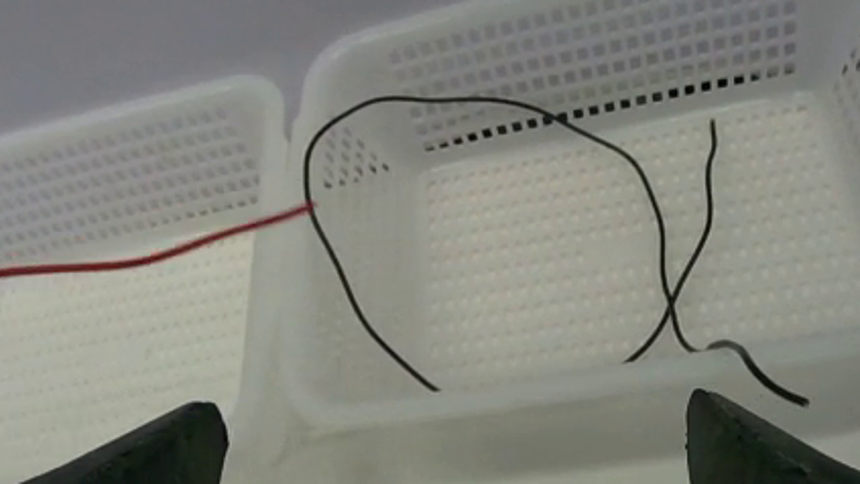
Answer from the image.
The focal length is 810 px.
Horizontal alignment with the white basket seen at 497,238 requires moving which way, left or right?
Right.
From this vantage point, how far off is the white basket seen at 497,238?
About 0.521 m.
